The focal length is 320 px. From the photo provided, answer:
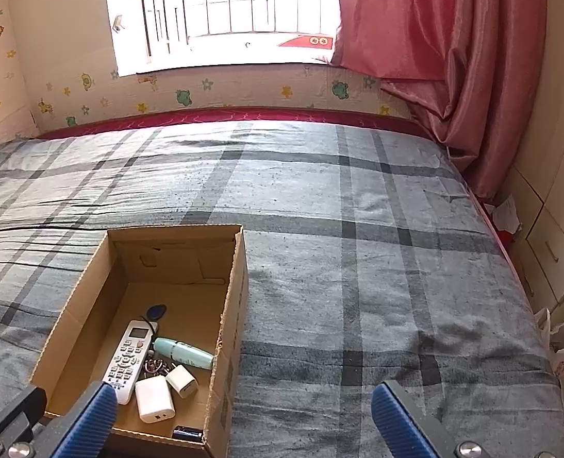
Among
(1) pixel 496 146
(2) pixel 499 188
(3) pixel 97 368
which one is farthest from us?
(2) pixel 499 188

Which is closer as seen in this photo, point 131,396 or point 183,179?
point 131,396

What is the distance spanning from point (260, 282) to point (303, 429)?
0.24 meters

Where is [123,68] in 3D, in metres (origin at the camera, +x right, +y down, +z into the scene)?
(-0.736, -0.844, 1.293)

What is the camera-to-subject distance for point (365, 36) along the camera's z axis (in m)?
1.06

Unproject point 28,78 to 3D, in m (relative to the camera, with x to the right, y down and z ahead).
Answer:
(-1.365, -0.973, 1.231)

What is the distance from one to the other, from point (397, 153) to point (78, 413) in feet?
3.20

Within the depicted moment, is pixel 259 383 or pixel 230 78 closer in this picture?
pixel 259 383

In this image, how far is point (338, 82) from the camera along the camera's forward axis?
1.28 metres

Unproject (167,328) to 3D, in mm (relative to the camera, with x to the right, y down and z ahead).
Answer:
(-167, 143, 424)

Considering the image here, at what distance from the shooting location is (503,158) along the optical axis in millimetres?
1173

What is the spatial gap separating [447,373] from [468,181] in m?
1.25

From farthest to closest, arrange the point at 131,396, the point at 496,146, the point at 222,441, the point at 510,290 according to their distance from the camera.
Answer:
the point at 496,146
the point at 510,290
the point at 131,396
the point at 222,441

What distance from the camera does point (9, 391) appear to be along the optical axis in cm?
30.0

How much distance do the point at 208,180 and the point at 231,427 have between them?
1.931 feet

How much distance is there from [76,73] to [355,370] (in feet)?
5.83

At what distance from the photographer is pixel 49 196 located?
2.509 feet

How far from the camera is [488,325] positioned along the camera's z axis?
423 millimetres

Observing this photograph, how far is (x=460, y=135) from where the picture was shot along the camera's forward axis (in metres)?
1.14

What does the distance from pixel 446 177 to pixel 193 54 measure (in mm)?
1566

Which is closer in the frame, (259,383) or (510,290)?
(259,383)

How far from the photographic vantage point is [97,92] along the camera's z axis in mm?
1339

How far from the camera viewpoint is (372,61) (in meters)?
1.12
